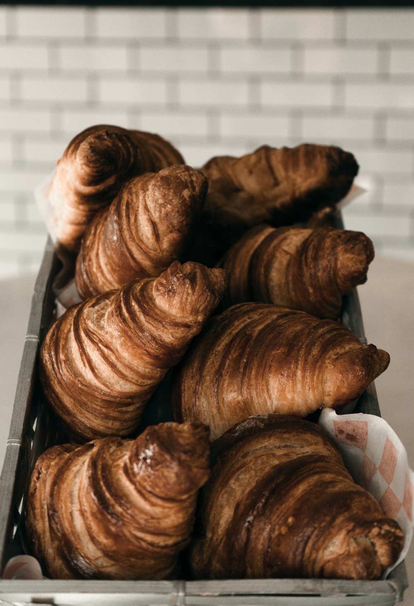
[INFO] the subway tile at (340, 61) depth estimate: 2.2 m
